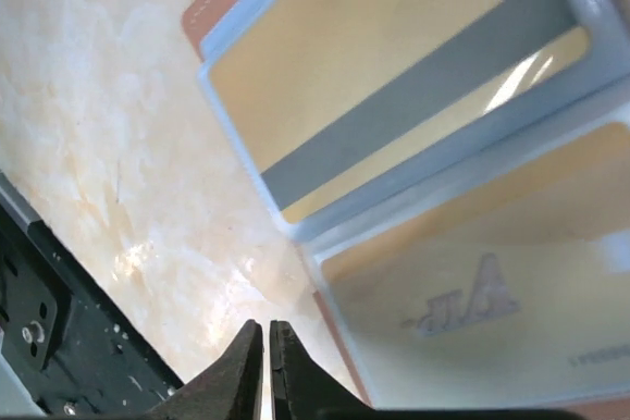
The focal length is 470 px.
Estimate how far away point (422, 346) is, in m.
0.143
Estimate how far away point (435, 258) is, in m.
0.132
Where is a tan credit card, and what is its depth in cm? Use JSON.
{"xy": [531, 296], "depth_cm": 12.1}
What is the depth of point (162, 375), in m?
0.225
